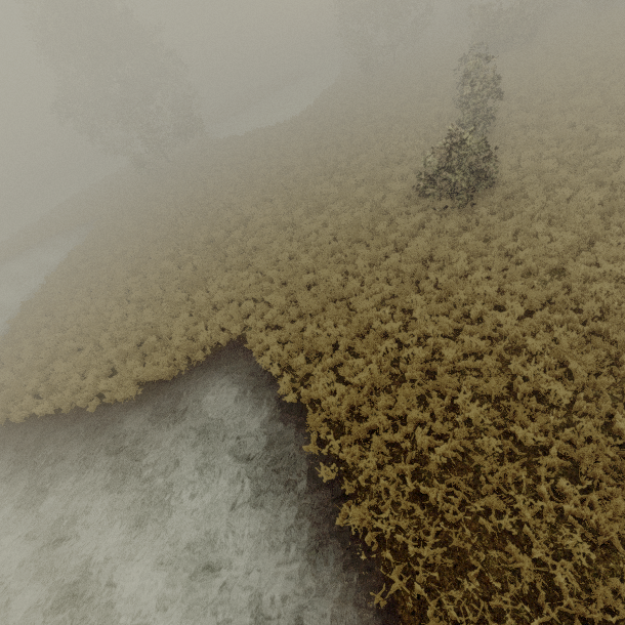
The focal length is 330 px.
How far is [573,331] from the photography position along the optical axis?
8549mm

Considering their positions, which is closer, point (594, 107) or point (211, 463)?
point (211, 463)

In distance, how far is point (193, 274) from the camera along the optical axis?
1776 centimetres

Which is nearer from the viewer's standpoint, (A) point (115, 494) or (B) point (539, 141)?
(A) point (115, 494)

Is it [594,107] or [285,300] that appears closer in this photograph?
[285,300]

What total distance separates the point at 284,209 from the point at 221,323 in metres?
9.50

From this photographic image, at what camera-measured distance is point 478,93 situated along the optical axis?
15.7 metres

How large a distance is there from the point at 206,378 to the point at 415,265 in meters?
8.58

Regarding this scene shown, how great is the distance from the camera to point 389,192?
17.6 m

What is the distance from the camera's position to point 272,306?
1367 centimetres

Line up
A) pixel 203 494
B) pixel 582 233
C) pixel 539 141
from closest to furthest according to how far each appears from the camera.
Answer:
pixel 203 494
pixel 582 233
pixel 539 141

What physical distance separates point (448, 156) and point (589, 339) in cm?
799

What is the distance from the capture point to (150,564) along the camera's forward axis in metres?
8.15

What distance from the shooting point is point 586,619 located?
5.07 meters

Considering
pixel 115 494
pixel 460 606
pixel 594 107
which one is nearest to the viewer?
pixel 460 606

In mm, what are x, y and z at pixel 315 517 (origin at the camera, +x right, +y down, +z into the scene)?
(62, 4700, 7496)

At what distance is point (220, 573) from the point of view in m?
7.46

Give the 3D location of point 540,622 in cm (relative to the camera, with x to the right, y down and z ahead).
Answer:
(362, 492, 516)
